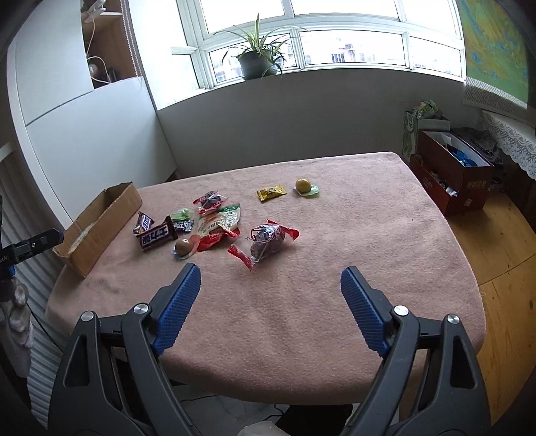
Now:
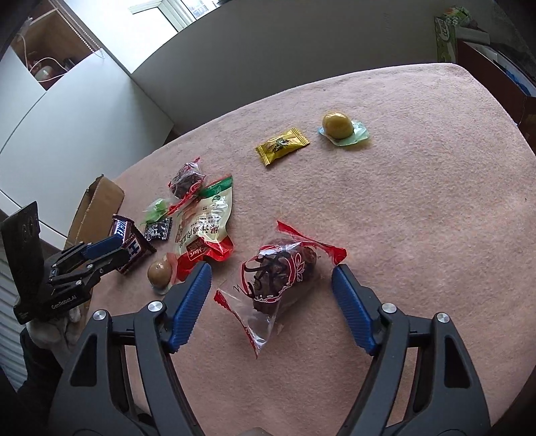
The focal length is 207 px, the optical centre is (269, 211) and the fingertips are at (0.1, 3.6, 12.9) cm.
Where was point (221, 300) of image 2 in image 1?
[232, 251]
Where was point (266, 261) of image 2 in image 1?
[263, 228]
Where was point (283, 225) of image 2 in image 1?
[270, 221]
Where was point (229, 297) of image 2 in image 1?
[237, 248]
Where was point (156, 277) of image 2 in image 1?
[183, 246]
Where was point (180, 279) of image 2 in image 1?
[198, 251]
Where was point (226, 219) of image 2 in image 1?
[236, 222]
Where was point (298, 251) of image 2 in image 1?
[277, 227]
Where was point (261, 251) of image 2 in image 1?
[260, 226]
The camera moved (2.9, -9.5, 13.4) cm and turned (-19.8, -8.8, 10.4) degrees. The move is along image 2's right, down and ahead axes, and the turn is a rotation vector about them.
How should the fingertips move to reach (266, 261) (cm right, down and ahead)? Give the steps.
Match in image 1: (263, 228)
Lens distortion: small
With the camera's turn undone = (263, 228) rotated by (19.8, 8.8, -10.4) degrees = (292, 153)
Parallax in y = 153 - 261 = -108 px
Pixels from centre = 153 - 211 = -58 px
Depth = (focal length × move down - pixels from centre × move ahead) / parallax = (207 × (-9.5) - (-58) × 13.4) / (-108) = (-1966.5 - (-777.2)) / (-108) = -1189.3 / (-108) = 11.0 cm
Right of the camera = (x - centre x) × depth / focal length = (266 - 269) × 11.0 / 207 = -0.2 cm
Down from the camera = (y - centre y) × depth / focal length = (261 - 211) × 11.0 / 207 = 2.7 cm
From the fingertips = (right, down, depth) - fingertips = (-0.2, 2.7, 11.0) - (0.1, 3.6, 12.9) = (-0.3, -0.9, -1.9) cm
Between the fingers? maybe
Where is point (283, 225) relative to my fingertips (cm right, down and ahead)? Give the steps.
Match in image 1: (270, 221)
Lens distortion: small
With the camera's turn undone = (270, 221) rotated by (19.8, 8.8, -10.4) degrees = (298, 144)
Parallax in y = 144 - 225 = -81 px
Pixels from centre = 144 - 211 = -67 px
Depth = (focal length × move down - pixels from centre × move ahead) / parallax = (207 × (-9.5) - (-67) × 13.4) / (-81) = (-1966.5 - (-897.8)) / (-81) = -1068.7 / (-81) = 13.2 cm
Right of the camera = (x - centre x) × depth / focal length = (283 - 269) × 13.2 / 207 = 0.9 cm
Down from the camera = (y - centre y) × depth / focal length = (225 - 211) × 13.2 / 207 = 0.9 cm
From the fingertips = (right, down, depth) - fingertips = (0.9, 0.9, 13.2) - (0.1, 3.6, 12.9) = (0.8, -2.7, 0.3) cm
Between the fingers? no
